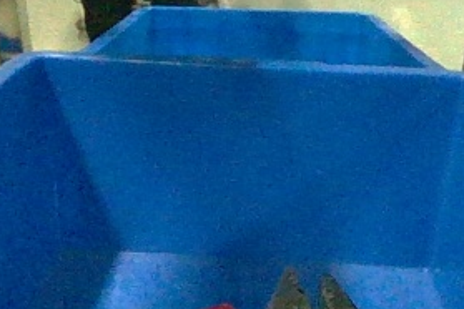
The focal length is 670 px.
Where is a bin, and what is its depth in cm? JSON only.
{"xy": [157, 32], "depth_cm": 92.2}
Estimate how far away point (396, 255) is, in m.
0.555
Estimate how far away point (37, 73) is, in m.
0.500
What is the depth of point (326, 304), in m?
0.093
